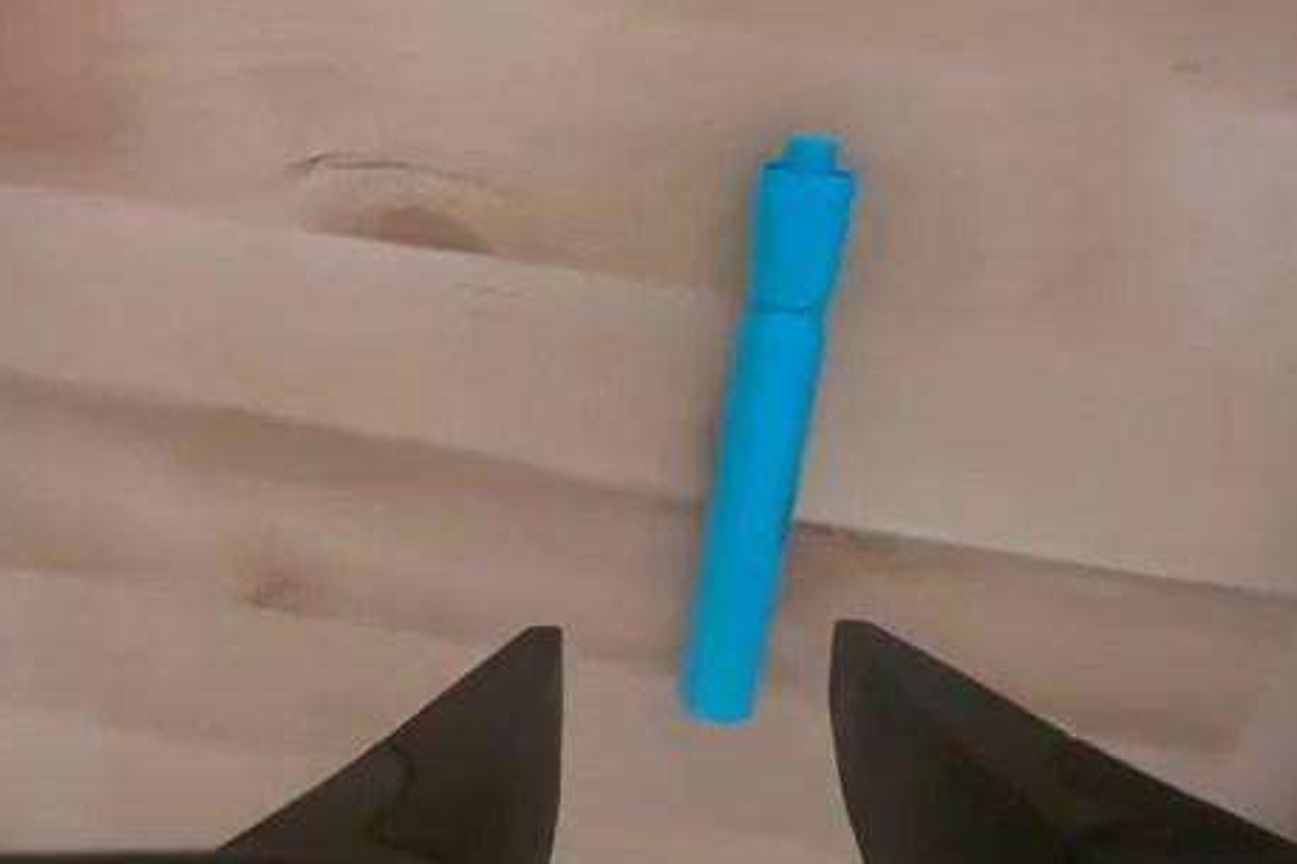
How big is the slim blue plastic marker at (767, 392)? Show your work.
Physical span ≈ 12.1 cm
Endpoints: (708, 720), (814, 137)
Span in pixels = √((814 - 708)² + (720 - 137)²) = 593 px
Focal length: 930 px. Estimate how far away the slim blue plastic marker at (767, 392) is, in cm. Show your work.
Depth = focal length × physical span / span in pixels = 930 × 12.1 / 593 = 19.0 cm
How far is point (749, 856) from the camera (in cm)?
24.3
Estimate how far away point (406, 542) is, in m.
0.212
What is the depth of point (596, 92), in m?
0.168
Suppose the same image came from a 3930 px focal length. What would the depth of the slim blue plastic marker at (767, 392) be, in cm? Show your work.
Depth = focal length × physical span / span in pixels = 3930 × 12.1 / 593 = 80.2 cm
